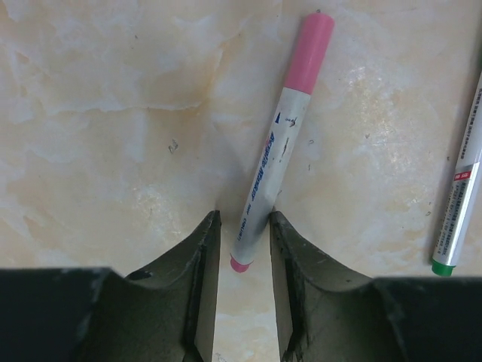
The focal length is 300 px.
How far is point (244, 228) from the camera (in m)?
0.15
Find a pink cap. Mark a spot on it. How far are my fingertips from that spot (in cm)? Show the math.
Where the fingertips would meet: pixel (246, 219), depth ≈ 14.9 cm
Pink cap: pixel (315, 34), depth ≈ 11.9 cm
Forward = object depth − fingertip depth = 11.9 − 14.9 = -3.0 cm
Right of the fingertips ≈ 2.8 cm
Down from the fingertips ≈ -7.9 cm
Distance = √(forward² + right² + down²) = √((-3.0)² + 2.8² + (-7.9)²) = 8.9 cm
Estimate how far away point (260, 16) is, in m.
0.12
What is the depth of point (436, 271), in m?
0.15
